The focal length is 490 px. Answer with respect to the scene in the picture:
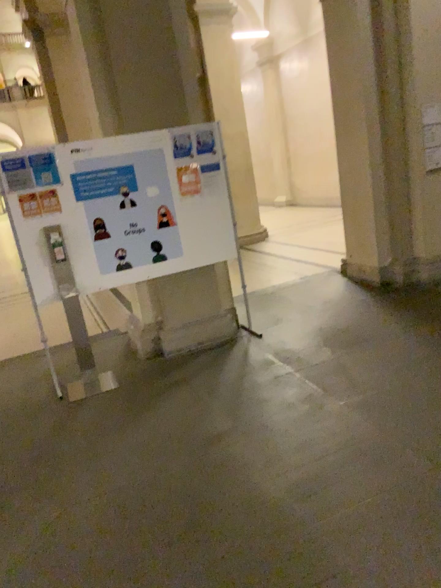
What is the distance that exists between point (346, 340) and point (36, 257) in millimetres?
2607

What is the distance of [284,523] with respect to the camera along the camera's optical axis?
217cm

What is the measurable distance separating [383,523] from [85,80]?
12.8 ft

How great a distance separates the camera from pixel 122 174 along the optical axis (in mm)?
3980

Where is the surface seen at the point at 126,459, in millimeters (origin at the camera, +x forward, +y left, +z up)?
(2883, 551, -1017)

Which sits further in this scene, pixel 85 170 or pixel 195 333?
pixel 195 333

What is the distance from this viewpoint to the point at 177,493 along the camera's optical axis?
2506mm

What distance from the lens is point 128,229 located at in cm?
409

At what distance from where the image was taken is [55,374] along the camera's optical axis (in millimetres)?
4367

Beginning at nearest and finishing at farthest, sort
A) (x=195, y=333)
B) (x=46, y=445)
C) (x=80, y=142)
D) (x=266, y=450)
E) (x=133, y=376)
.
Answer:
(x=266, y=450) → (x=46, y=445) → (x=80, y=142) → (x=133, y=376) → (x=195, y=333)

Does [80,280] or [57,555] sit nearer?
[57,555]

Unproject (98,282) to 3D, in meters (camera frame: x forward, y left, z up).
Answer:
(4.04, 1.00, 0.04)

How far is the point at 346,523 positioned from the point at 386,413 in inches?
36.9

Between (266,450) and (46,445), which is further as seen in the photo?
(46,445)

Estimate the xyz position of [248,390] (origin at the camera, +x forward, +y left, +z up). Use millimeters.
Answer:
(3498, -206, -739)

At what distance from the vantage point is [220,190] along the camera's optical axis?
4.36m

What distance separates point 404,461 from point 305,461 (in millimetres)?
493

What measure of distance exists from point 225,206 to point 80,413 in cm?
214

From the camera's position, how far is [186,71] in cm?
414

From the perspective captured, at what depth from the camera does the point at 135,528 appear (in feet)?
7.56

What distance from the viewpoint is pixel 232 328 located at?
4656 millimetres

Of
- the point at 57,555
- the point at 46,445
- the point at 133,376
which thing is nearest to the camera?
the point at 57,555

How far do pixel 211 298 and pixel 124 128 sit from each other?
168cm
